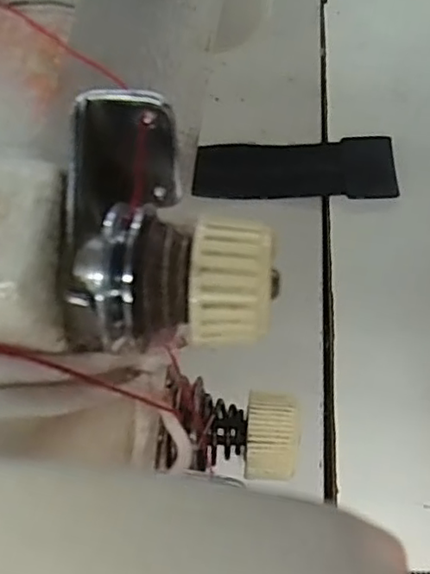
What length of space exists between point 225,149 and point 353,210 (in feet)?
0.236

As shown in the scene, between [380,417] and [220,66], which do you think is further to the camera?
[220,66]

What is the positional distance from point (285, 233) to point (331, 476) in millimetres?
111

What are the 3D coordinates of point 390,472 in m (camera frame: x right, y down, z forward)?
(0.072, 0.075, 0.262)

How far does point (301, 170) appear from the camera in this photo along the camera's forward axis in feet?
1.035

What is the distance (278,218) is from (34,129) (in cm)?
24.1

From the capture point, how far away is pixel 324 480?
0.857 ft

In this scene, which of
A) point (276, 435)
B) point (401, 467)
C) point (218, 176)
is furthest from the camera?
point (218, 176)

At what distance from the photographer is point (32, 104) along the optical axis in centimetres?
7.5

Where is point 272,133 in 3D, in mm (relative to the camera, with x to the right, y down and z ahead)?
(31, -80, 328)

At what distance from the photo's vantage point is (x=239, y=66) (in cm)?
34.8

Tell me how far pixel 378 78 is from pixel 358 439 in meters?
0.191

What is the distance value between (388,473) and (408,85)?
20.1 cm

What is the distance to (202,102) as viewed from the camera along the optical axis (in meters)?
0.336

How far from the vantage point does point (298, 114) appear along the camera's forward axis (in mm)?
333

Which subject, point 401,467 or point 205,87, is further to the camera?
point 205,87

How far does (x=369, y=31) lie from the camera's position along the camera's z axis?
1.141 ft

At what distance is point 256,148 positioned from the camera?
324 millimetres

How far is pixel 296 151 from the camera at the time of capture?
0.322 m

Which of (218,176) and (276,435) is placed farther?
(218,176)

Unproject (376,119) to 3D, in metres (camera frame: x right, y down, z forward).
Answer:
(0.085, -0.088, 0.324)

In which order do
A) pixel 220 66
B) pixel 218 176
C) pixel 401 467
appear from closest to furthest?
pixel 401 467, pixel 218 176, pixel 220 66
